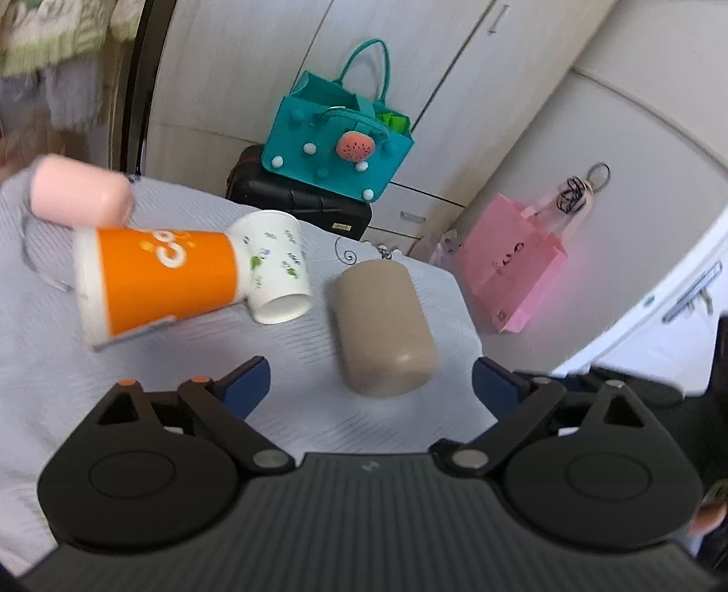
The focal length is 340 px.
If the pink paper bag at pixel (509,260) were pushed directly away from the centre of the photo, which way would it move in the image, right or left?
right
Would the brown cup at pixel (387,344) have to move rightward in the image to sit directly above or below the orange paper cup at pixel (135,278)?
no
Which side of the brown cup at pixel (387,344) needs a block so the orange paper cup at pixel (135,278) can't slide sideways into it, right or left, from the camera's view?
left
